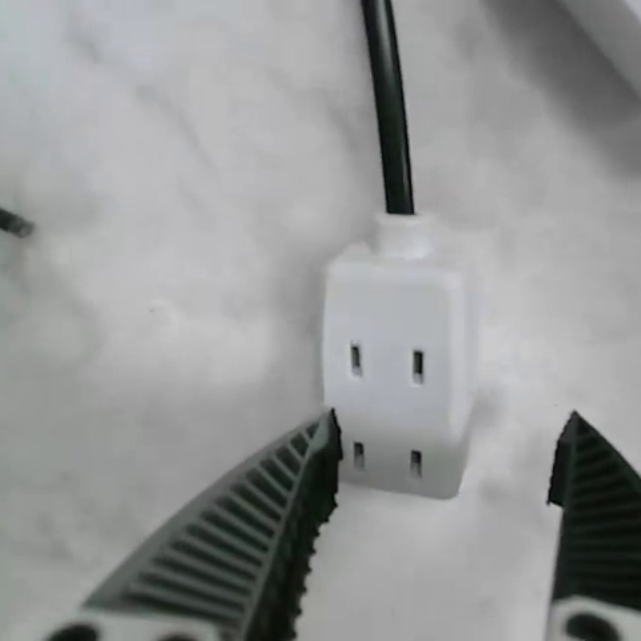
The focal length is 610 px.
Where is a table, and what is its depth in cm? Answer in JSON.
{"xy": [104, 347], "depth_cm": 12.2}
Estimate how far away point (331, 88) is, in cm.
9.9
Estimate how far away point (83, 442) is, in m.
0.132
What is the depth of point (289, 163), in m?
0.104
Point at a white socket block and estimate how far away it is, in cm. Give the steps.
Position in the image: (395, 349)
Endpoints: (397, 46), (397, 492)
Size in the image = 492 - 46 = 446 px
Physical size ≈ 8.3 cm
Distance from the camera = focal length × physical size / size in the image = 610 × 8.3 / 446 = 11.4 cm
